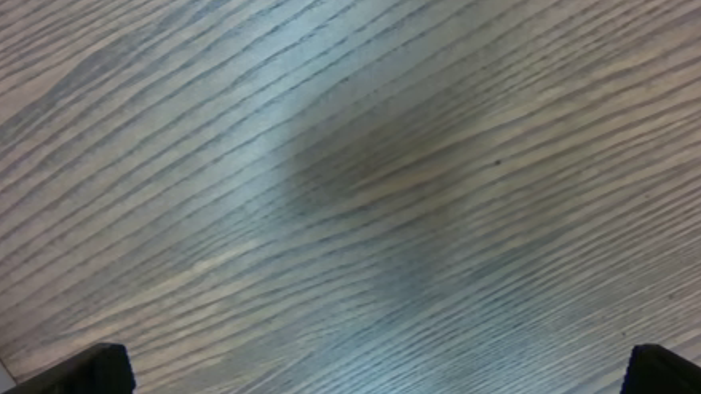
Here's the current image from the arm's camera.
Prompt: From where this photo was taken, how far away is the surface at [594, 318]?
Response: 0.289m.

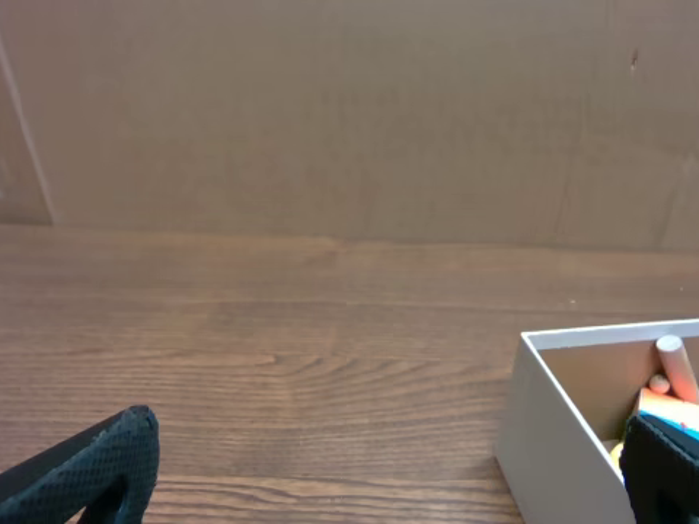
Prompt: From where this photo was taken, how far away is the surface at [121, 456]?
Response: 0.086m.

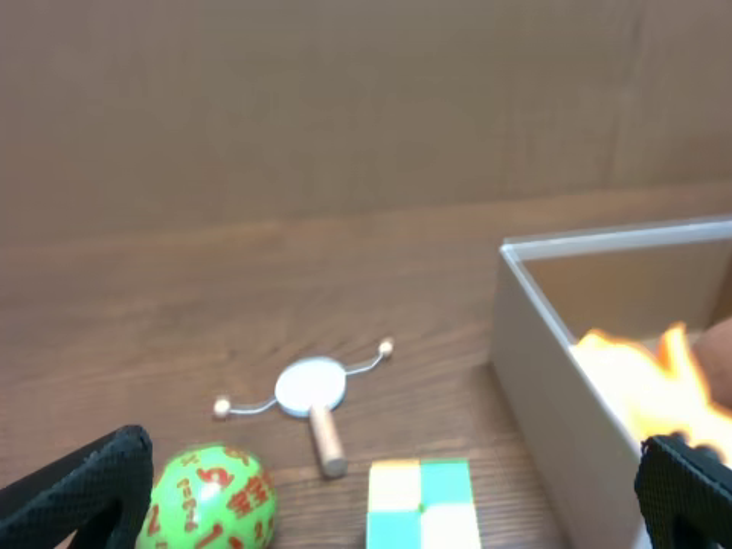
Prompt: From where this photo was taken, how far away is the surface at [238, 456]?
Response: 0.253m.

